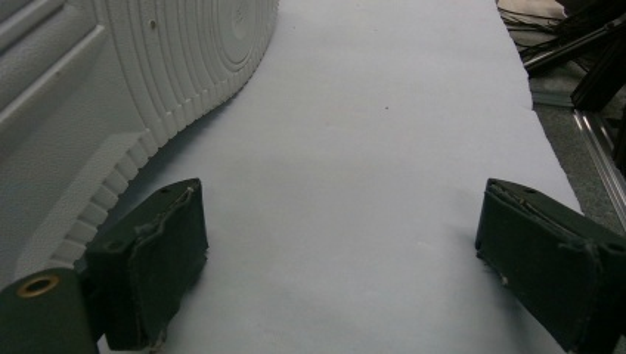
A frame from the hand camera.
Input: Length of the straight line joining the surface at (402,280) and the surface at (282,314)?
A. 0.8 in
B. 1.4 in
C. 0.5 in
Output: B
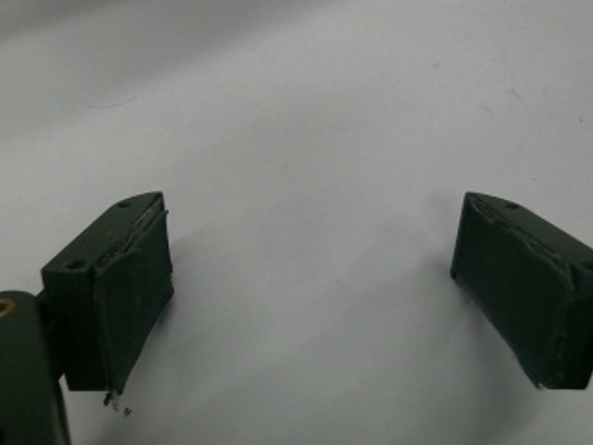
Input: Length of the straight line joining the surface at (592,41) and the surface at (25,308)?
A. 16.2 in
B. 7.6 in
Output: B
